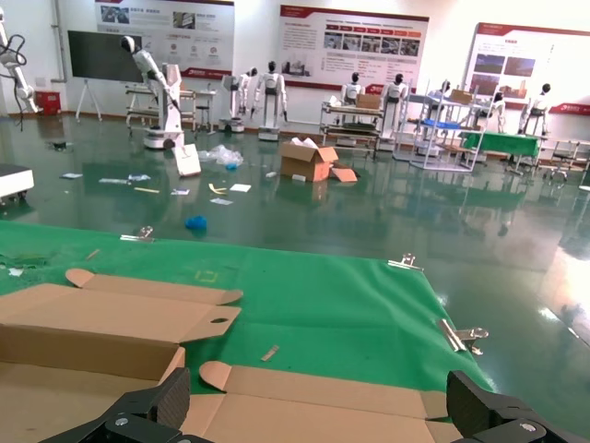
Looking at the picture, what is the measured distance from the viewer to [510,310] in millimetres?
2102

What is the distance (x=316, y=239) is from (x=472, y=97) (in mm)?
4359

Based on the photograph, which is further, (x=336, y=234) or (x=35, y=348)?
(x=336, y=234)

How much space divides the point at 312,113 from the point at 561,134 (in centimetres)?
434.0

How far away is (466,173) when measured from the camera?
5526mm

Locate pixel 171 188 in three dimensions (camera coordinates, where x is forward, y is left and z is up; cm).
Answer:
(360.0, 124.7, 35.1)

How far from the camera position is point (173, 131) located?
5.46 metres

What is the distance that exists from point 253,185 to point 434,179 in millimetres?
2720

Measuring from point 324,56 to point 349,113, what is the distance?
1123 millimetres

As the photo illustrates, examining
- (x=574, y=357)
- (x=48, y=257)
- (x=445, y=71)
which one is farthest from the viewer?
(x=445, y=71)

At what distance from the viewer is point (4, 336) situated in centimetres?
42.9

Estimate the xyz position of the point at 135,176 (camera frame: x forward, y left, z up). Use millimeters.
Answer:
(3881, 1736, 509)

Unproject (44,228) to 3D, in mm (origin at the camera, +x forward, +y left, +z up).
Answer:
(803, 566, -10)

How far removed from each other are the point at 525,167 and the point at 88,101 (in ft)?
26.62

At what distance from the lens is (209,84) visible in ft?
22.71

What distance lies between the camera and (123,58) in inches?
257.64

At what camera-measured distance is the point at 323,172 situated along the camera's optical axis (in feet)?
14.91

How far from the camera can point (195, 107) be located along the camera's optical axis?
7.08 meters

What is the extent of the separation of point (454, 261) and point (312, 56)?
201.63 inches

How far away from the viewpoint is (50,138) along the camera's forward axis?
520.3 cm

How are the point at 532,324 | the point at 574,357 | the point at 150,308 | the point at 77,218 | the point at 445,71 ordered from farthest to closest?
the point at 445,71, the point at 77,218, the point at 532,324, the point at 574,357, the point at 150,308

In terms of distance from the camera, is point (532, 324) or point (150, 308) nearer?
point (150, 308)

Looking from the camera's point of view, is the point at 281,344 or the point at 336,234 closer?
the point at 281,344
